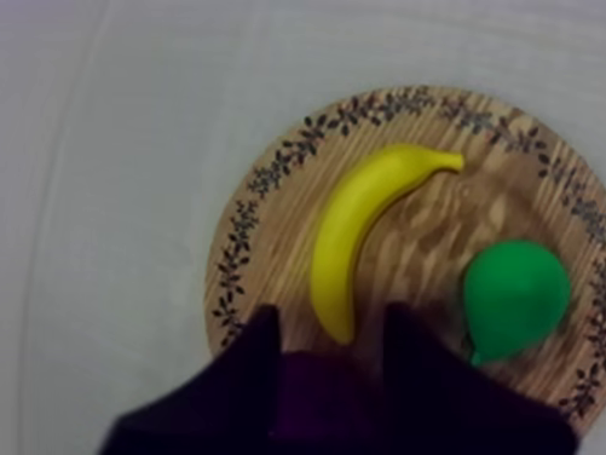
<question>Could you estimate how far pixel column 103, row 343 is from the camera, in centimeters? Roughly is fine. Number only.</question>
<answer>41</answer>
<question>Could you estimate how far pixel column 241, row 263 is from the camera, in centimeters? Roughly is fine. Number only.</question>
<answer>36</answer>
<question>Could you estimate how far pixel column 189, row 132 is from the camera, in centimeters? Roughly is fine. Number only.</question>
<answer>40</answer>
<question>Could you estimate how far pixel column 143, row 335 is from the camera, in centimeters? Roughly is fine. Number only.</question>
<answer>40</answer>
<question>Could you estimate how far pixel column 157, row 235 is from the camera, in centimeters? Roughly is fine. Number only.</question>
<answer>40</answer>
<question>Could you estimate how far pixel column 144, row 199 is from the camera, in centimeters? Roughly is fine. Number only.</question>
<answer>41</answer>
